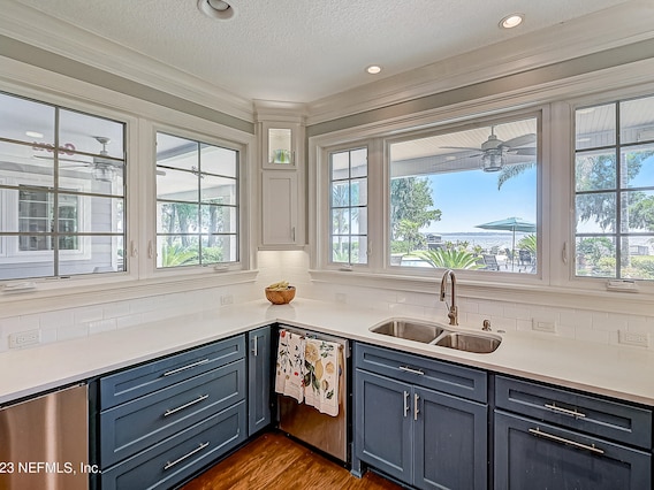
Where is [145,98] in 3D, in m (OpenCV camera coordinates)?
(-1.25, -1.01, 2.31)

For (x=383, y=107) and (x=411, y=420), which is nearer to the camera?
(x=411, y=420)

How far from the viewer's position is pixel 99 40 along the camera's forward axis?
6.64 feet

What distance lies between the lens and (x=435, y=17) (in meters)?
1.78

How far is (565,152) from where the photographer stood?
187cm

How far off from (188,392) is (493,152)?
2458mm

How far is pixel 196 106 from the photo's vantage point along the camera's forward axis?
261 cm

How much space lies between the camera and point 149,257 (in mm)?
2362

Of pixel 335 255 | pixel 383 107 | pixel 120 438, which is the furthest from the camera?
pixel 335 255

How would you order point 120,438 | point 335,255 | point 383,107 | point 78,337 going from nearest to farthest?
1. point 120,438
2. point 78,337
3. point 383,107
4. point 335,255

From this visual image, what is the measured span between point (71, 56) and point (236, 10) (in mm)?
1041

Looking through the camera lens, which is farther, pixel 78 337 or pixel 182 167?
pixel 182 167

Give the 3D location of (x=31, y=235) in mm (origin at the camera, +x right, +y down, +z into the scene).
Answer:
(-1654, -55, 1911)

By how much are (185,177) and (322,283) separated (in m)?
1.46

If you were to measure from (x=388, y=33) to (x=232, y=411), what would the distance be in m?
2.55

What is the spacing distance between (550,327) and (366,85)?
7.11ft

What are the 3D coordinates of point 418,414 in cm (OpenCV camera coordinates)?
(50, 93, 176)

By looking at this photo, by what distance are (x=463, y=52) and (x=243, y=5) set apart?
138 cm

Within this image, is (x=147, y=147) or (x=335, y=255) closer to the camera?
(x=147, y=147)

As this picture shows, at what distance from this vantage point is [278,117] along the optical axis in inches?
119

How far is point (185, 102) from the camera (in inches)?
100

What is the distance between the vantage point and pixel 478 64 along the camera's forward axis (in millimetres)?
2104

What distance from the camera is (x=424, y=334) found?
230 cm
